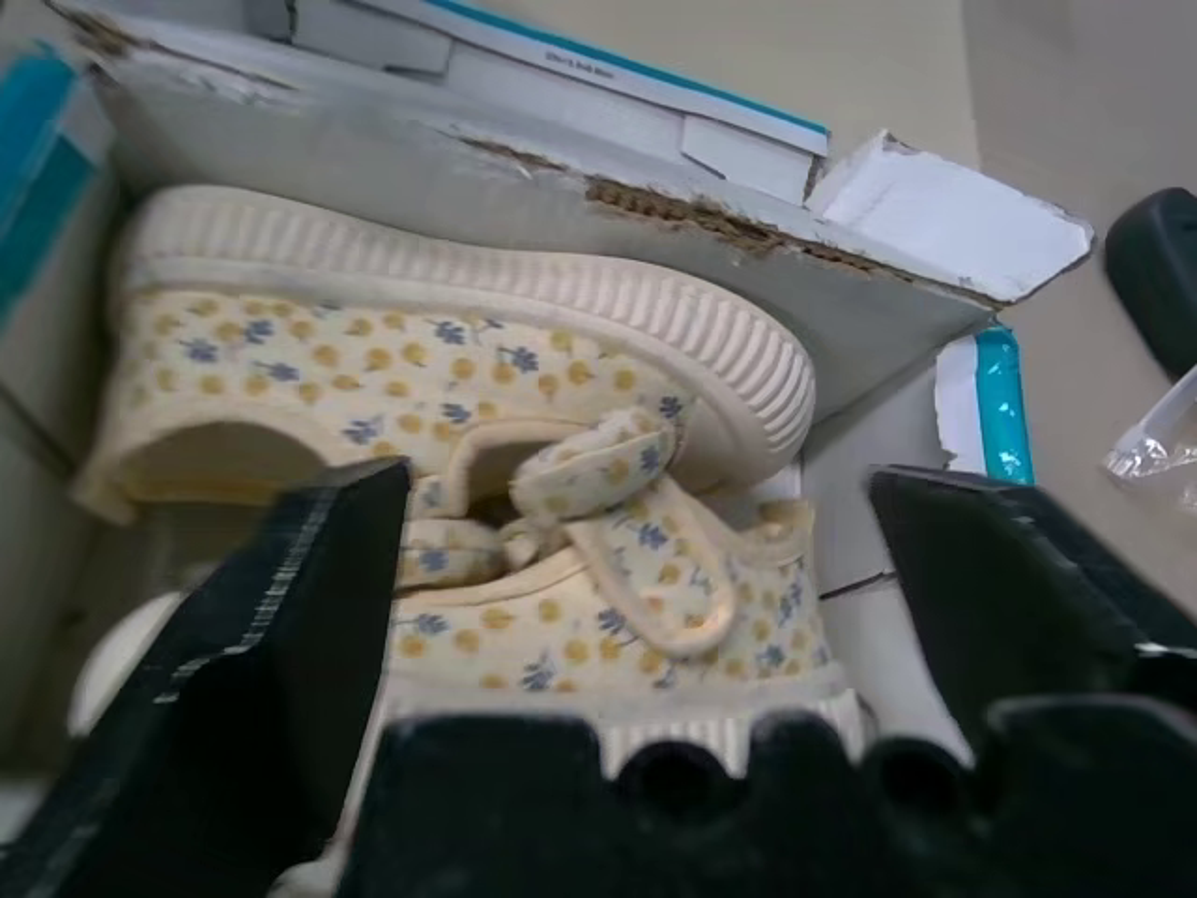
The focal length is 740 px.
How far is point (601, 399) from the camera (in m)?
0.165
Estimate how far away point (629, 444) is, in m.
0.155
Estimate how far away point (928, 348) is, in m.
0.192
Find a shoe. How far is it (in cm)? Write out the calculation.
Location: (302, 337)
Opposite edges: (120, 356), (776, 320)
Span in the image = √((776 − 120)² + (356 − 320)²) = 657 px
Physical span ≈ 14.1 cm
Depth = focal length × physical span ÷ span in the image = 740 × 14.1 ÷ 657 = 15.9 cm
